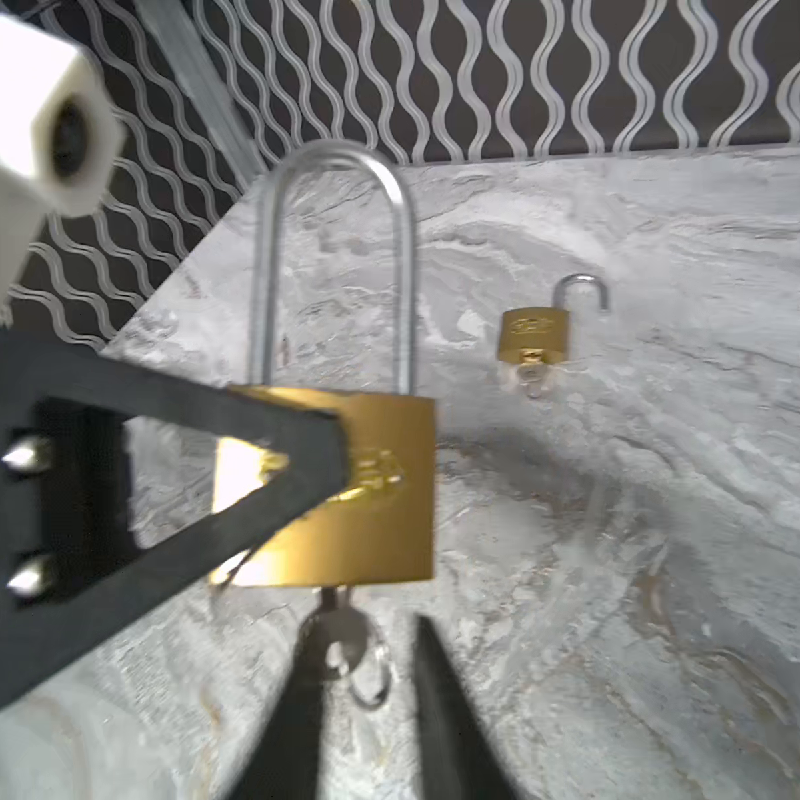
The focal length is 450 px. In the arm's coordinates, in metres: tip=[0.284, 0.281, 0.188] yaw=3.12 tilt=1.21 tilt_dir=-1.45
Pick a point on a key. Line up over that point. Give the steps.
Key: at (346, 634)
Going straight down, the gripper lands at: (493, 735)
Offset right in the picture ≈ -0.009 m
Offset up in the picture ≈ 0.006 m
Picture right, in the arm's axes = (cos(yaw), sin(yaw)) = (cos(3.12), sin(3.12)) = (-1.000, 0.022)
Picture up, in the arm's axes = (-sin(yaw), cos(yaw)) = (-0.022, -1.000)
Move = offset right · picture right + offset up · picture up = -0.009 · (-1.000, 0.022) + 0.006 · (-0.022, -1.000) = (0.009, -0.006) m
Target = tip + move = (0.284, 0.281) + (0.009, -0.006) = (0.293, 0.275) m
Distance to move = √(0.009² + (-0.006)²) = 0.011 m
Already lined up (within 0.02 m)? 0.011 < 0.02, so yes
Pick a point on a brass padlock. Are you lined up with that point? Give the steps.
Brass padlock: at (361, 485)
Going straight down, the gripper lands at: (493, 735)
Offset right in the picture ≈ 0.001 m
Offset up in the picture ≈ 0.033 m
Picture right, in the arm's axes = (cos(yaw), sin(yaw)) = (cos(3.12), sin(3.12)) = (-1.000, 0.022)
Picture up, in the arm's axes = (-sin(yaw), cos(yaw)) = (-0.022, -1.000)
Move = offset right · picture right + offset up · picture up = 0.001 · (-1.000, 0.022) + 0.033 · (-0.022, -1.000) = (-0.002, -0.033) m
Target = tip + move = (0.284, 0.281) + (-0.002, -0.033) = (0.282, 0.248) m
Distance to move = √((-0.002)² + (-0.033)²) = 0.033 m
Lined up (within 0.02 m)? 0.033 ≥ 0.02, so no
